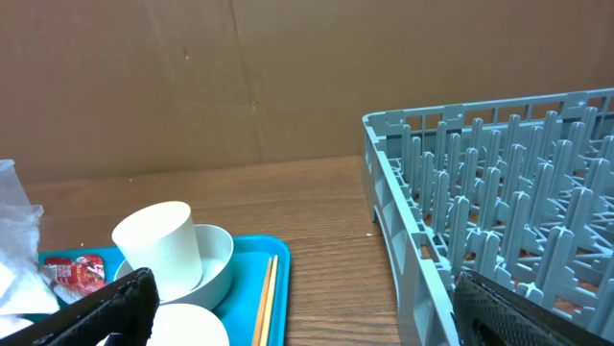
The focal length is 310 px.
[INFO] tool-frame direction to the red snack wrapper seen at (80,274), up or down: Down.
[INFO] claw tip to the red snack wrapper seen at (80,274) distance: 352 mm.
